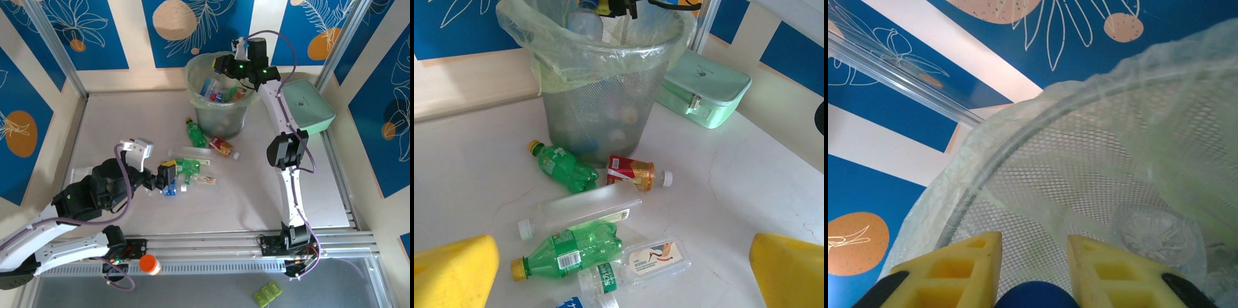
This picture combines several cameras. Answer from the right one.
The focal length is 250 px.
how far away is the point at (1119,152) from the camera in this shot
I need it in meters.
0.141 m.
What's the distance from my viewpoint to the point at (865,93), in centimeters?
60.5 cm.
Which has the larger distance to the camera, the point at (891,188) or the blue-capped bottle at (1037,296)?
The point at (891,188).
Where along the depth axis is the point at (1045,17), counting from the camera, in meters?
0.250 m.
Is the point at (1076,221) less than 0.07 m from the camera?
No.
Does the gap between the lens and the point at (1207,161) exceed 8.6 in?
No.
